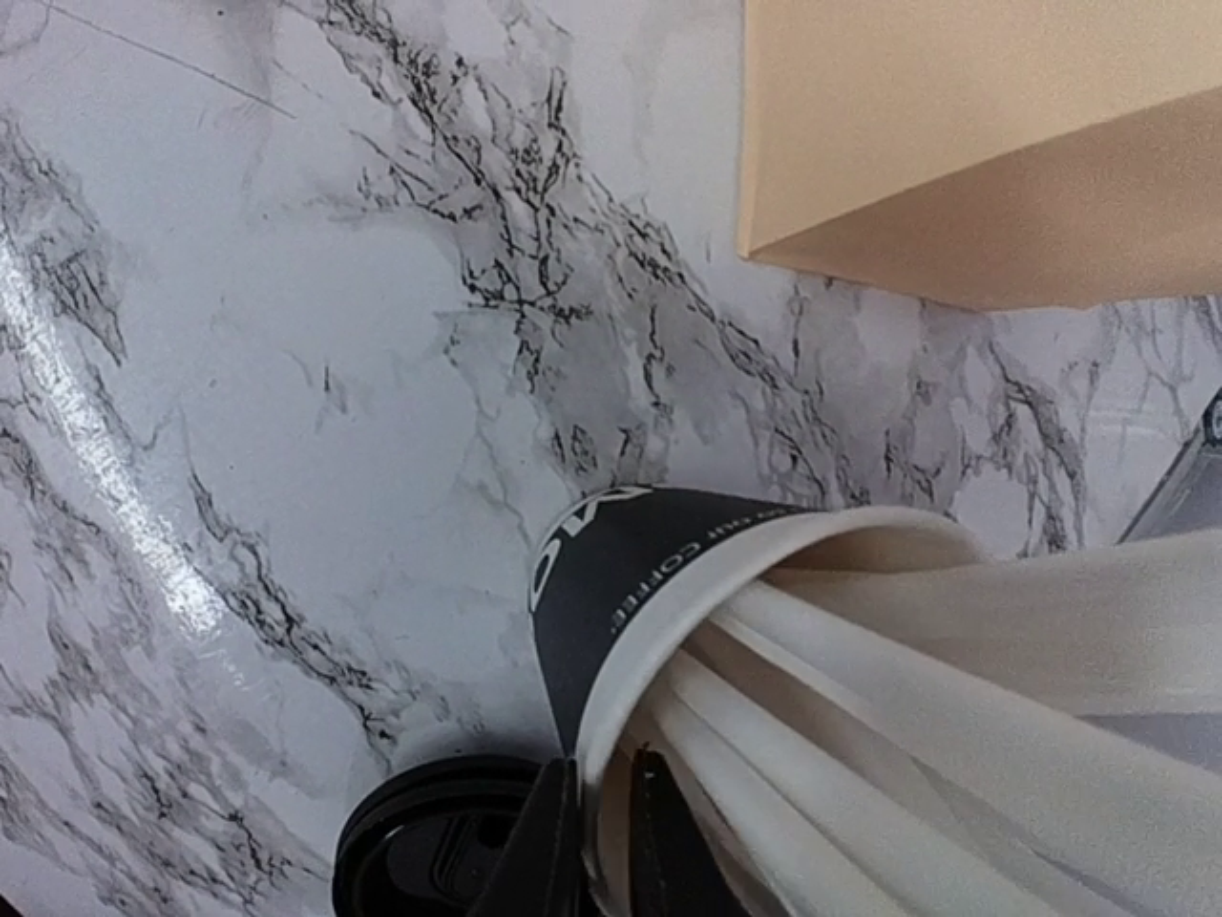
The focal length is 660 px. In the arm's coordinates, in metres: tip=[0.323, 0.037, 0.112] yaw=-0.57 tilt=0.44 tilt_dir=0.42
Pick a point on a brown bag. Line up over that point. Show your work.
Brown bag: at (978, 153)
Going straight down, the gripper lands at: (524, 623)
Gap right in the picture ≈ 0.066 m
Gap up in the picture ≈ 0.103 m
Picture right, in the arm's axes = (cos(yaw), sin(yaw)) = (cos(-0.57), sin(-0.57)) = (0.842, -0.540)
Picture up, in the arm's axes = (-sin(yaw), cos(yaw)) = (0.540, 0.842)
Move = gap right * picture right + gap up * picture up = 0.066 * (0.842, -0.540) + 0.103 * (0.540, 0.842) = (0.111, 0.051) m
Target = tip + move = (0.323, 0.037) + (0.111, 0.051) = (0.434, 0.088) m
Length of the move = sqrt(0.111^2 + 0.051^2) = 0.122 m
Lined up before moving (within 0.02 m)? 0.122 >= 0.02, so no
